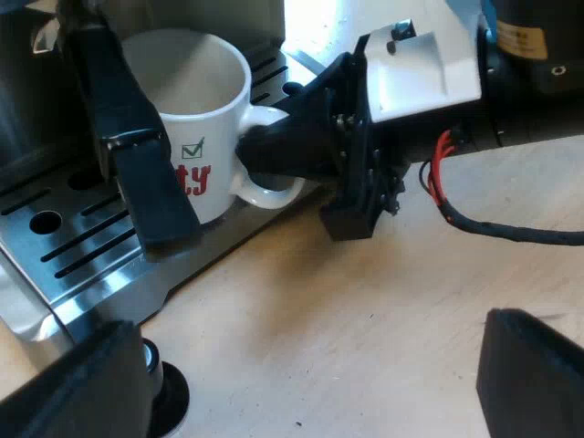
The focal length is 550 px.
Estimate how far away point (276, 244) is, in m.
0.430
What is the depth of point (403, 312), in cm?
40.4
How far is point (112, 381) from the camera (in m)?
0.099
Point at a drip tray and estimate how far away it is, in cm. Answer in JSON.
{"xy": [76, 273], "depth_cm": 33.2}
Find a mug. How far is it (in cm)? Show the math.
Location: (192, 73)
Edge pixels: (181, 29), (258, 206)
Size in the image = √((258 - 181)² + (206 - 29)²) = 193 px
True size ≈ 11.5 cm
Distance from the camera = focal length · true size / size in the image = 550 · 11.5 / 193 = 32.8 cm
